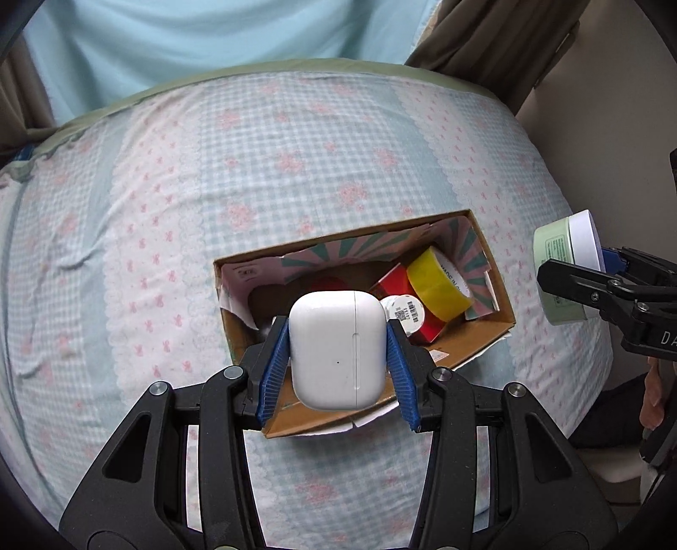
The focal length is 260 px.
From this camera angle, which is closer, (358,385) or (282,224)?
(358,385)

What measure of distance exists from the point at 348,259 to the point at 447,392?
0.265m

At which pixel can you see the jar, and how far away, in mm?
[553, 244], 115 mm

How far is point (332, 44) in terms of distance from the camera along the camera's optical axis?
639mm

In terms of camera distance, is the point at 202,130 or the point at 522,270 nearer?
the point at 202,130

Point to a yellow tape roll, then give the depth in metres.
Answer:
[438,291], 0.284 metres

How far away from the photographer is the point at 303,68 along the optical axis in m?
0.474

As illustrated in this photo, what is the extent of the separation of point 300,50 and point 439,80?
44.5 centimetres

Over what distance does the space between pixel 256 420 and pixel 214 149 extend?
42.3 centimetres

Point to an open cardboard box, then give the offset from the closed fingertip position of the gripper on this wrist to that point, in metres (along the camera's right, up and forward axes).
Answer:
(491, 334), offset (0.186, -0.056, 0.139)

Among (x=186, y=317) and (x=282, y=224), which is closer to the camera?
(x=186, y=317)

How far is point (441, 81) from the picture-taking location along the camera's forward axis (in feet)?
1.887

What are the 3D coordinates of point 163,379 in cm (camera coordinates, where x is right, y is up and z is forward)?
(-22.3, -15.2, 24.9)

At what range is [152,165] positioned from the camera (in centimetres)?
33.7

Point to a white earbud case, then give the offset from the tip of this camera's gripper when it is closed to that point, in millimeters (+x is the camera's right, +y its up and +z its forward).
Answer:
[337, 348], offset (0, -1, -30)

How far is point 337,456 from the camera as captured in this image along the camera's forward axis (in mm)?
262

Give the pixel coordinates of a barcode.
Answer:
(403, 312)

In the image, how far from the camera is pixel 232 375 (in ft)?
0.237

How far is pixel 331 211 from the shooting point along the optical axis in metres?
0.372

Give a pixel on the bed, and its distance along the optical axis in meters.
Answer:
[211, 169], 0.357 meters

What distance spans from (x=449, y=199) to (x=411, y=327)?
291mm

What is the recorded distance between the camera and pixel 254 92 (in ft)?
1.377

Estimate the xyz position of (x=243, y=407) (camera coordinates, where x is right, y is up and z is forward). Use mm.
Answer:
(-28, -44, 64)
